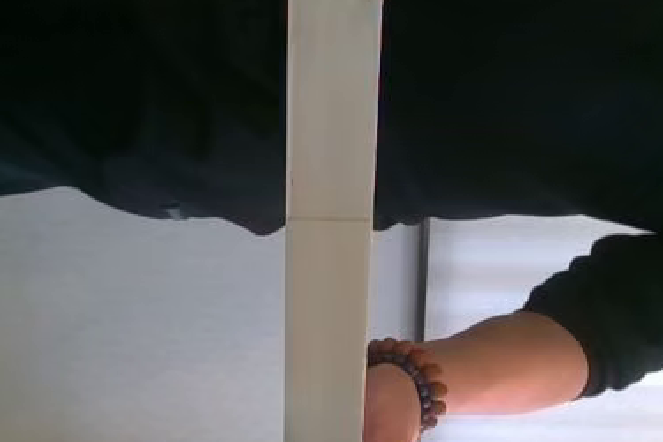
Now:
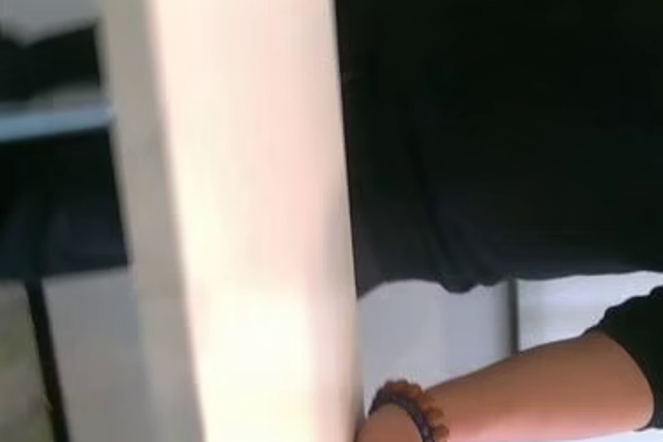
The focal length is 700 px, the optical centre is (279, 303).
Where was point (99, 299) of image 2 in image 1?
out of view
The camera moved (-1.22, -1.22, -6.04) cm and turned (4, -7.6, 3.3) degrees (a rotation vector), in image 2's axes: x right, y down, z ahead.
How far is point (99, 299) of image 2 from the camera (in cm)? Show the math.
In image 1: out of view, so can't triangulate
Depth by eye ≈ 149.2 cm
